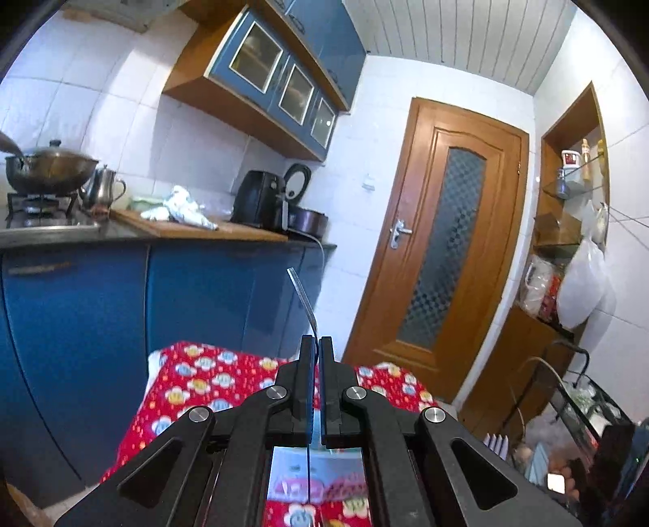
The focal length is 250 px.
<question>The wooden door at column 438, row 251 — depth? Tell me briefly.</question>
<answer>4.5 ft or so.</answer>
<question>what's the gap in depth from the black air fryer at column 260, row 199 to the spot at pixel column 316, row 207
Tell me briefly.</question>
<answer>It's 1.7 ft farther away.</answer>
<question>At what distance from the camera does the spot at pixel column 467, row 120 appear? Tell me briefly.</question>
<answer>Its depth is about 3.9 ft.</answer>
